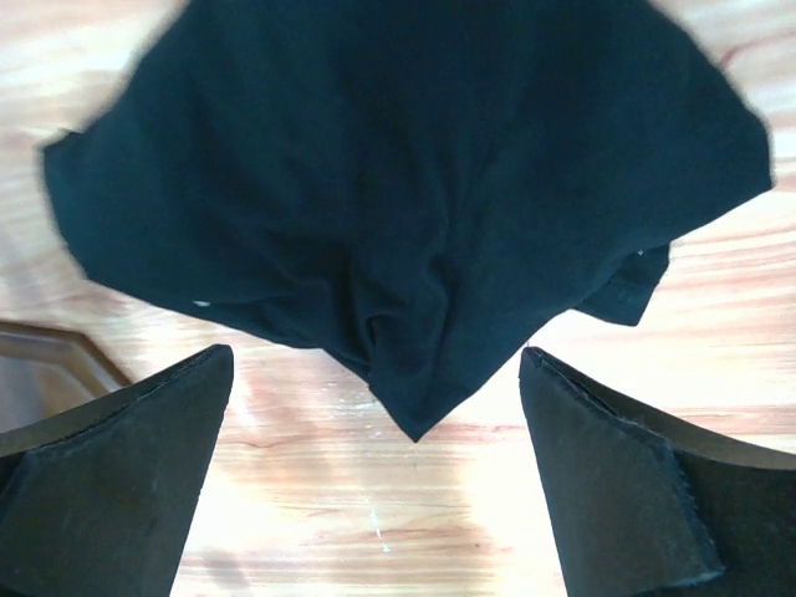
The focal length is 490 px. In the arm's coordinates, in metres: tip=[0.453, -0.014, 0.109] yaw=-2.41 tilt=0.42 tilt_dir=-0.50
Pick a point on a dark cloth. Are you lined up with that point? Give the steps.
Dark cloth: at (388, 185)
Going straight down, the gripper lands at: (396, 288)
Error right in the picture ≈ -0.004 m
Error up in the picture ≈ 0.040 m
Picture right, in the arm's axes = (cos(yaw), sin(yaw)) = (cos(-2.41), sin(-2.41)) = (-0.744, -0.668)
Picture up, in the arm's axes = (-sin(yaw), cos(yaw)) = (0.668, -0.744)
Move = error right × picture right + error up × picture up = -0.004 × (-0.744, -0.668) + 0.040 × (0.668, -0.744) = (0.030, -0.027) m
Goal = tip + move = (0.453, -0.014) + (0.030, -0.027) = (0.483, -0.041) m
Length of the move = √(0.030² + (-0.027)²) = 0.040 m
Lined up (within 0.02 m)? 0.040 ≥ 0.02, so no
